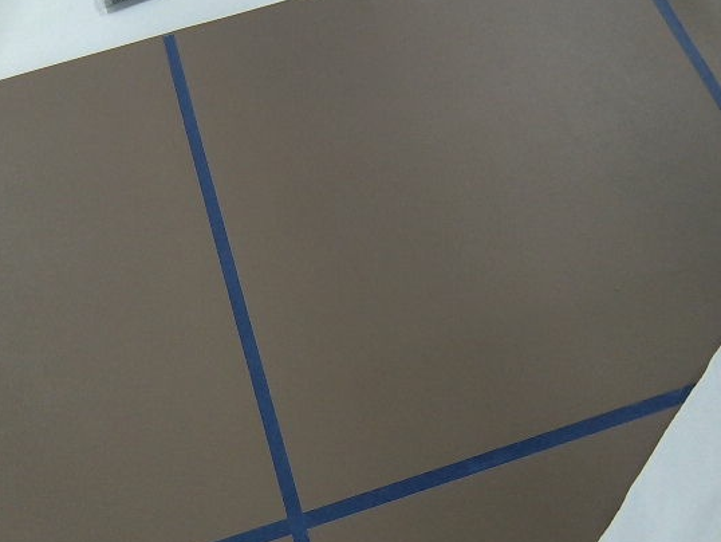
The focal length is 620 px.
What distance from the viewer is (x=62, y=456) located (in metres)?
0.41

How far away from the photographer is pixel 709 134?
1.601 ft

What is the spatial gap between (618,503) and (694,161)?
0.26 m

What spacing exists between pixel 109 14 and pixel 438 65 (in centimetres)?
37.1

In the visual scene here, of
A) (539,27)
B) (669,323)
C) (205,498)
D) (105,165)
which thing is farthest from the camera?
(539,27)

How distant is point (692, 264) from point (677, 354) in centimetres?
6.8

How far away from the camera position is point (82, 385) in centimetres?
42.5

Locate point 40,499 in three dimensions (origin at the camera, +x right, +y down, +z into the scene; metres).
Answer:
(-0.210, 0.150, 0.400)

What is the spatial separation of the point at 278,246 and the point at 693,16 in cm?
39.1

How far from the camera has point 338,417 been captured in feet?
1.37

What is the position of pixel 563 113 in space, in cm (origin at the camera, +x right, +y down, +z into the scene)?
(15.8, -12.3, 49.4)

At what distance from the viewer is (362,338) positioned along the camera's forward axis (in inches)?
17.16

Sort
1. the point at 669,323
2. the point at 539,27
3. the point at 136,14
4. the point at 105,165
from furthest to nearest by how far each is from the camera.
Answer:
the point at 136,14, the point at 539,27, the point at 105,165, the point at 669,323

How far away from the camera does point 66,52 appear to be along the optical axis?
2.070ft

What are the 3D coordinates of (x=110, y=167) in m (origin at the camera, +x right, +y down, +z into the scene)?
(-0.195, -0.081, 0.480)

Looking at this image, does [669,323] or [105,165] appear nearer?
[669,323]

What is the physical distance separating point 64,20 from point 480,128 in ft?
1.50

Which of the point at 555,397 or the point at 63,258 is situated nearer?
the point at 555,397

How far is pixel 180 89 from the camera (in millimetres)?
503

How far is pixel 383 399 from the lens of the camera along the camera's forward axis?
42.2 centimetres

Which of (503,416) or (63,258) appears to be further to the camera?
(63,258)

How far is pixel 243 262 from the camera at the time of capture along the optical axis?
455 millimetres

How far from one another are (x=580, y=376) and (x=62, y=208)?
0.40 metres
